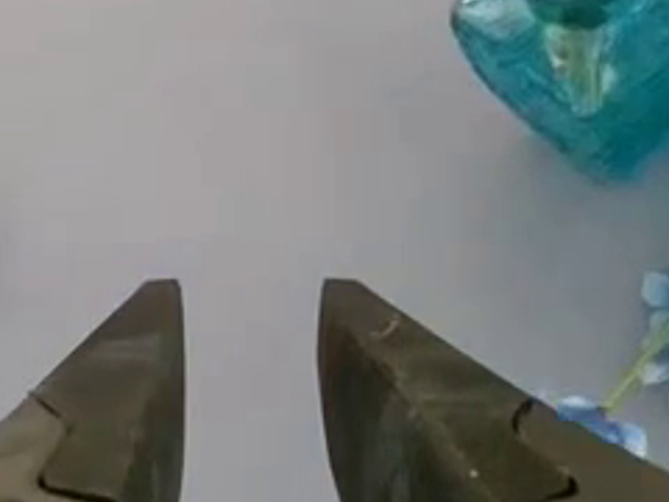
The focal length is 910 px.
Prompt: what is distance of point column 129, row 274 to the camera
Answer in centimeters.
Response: 42.7cm.

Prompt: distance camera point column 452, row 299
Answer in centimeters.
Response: 37.9cm.

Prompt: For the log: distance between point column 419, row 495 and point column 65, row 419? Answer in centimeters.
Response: 2.9cm.

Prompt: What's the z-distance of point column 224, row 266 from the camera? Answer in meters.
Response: 0.415m.

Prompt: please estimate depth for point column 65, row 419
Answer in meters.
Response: 0.068m.

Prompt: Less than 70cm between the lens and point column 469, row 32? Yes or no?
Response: Yes.

